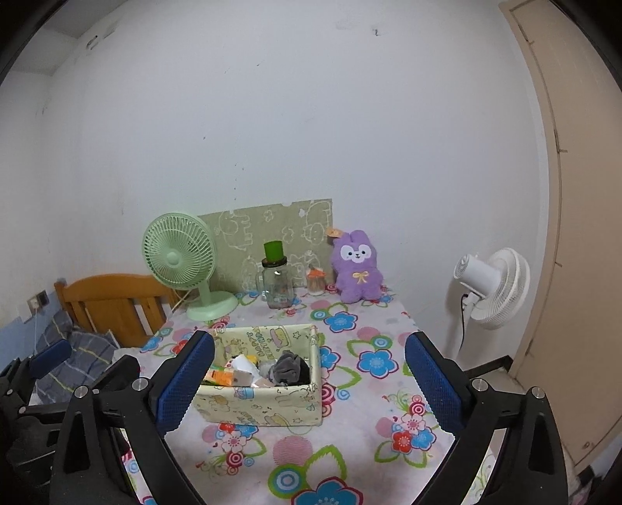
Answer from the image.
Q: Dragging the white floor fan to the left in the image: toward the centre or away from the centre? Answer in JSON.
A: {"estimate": "toward the centre"}
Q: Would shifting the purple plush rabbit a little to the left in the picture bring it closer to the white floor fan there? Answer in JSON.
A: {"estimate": "no"}
